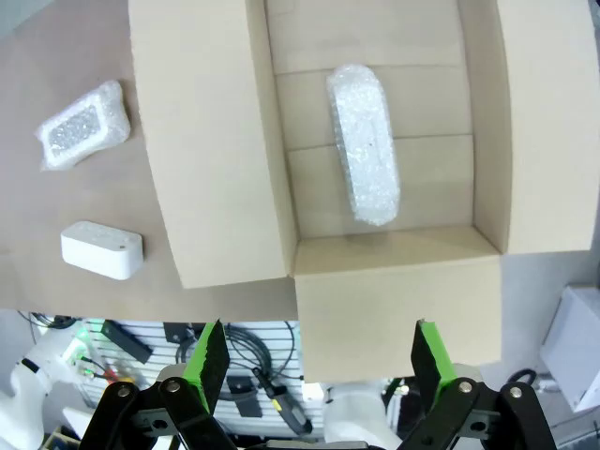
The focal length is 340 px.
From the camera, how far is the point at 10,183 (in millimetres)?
488

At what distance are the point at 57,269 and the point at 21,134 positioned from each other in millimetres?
272

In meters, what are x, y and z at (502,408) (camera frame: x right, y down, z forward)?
(0.060, 0.052, 0.079)

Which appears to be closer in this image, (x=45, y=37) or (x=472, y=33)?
(x=472, y=33)

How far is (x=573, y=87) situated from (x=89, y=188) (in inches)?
26.66

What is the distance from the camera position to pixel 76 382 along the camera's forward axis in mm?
773

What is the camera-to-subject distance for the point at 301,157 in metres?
0.426

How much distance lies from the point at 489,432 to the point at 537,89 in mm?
336

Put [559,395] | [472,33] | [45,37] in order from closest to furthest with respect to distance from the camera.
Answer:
[472,33], [45,37], [559,395]

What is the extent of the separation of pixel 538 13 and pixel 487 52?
8.2 centimetres

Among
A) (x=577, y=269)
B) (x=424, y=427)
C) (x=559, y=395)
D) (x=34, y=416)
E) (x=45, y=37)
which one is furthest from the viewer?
(x=559, y=395)

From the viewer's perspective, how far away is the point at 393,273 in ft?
1.205

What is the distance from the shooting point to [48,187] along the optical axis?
1.585 feet

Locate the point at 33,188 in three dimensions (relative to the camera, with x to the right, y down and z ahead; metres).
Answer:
(-0.495, -0.084, 0.488)

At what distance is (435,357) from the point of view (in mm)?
104

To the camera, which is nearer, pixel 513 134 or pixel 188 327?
pixel 513 134

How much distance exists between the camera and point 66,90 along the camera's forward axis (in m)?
0.416

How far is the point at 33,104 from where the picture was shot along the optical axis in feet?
1.401

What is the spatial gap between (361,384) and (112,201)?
532 mm

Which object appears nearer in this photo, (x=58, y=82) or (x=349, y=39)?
(x=349, y=39)

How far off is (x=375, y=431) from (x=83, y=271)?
1.912ft

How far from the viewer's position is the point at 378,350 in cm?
37.2

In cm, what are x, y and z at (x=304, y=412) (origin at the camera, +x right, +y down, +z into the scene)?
(1.0, 46.9, 80.9)
